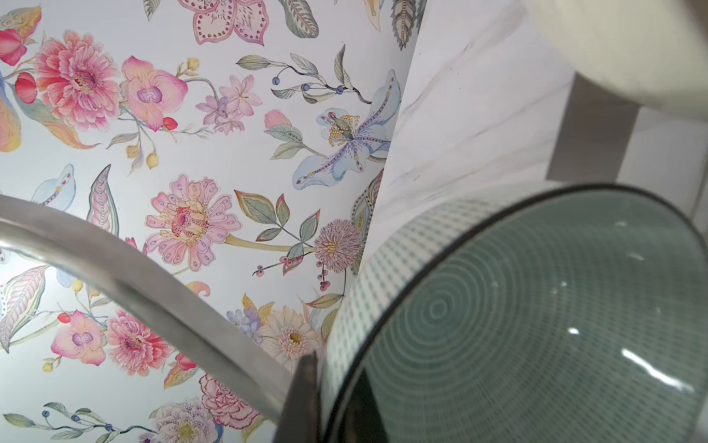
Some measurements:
(1) Is the point at 154,397 more distant from the camera than 300 mm?
Solution: Yep.
(2) Is the point at 274,104 more distant from the camera than 700 mm?
Solution: Nope.
(3) Is the point at 356,246 more distant from the camera than 1300 mm?
Solution: Nope.
(4) Is the point at 282,385 more distant from the camera than 300 mm?
Solution: Nope.
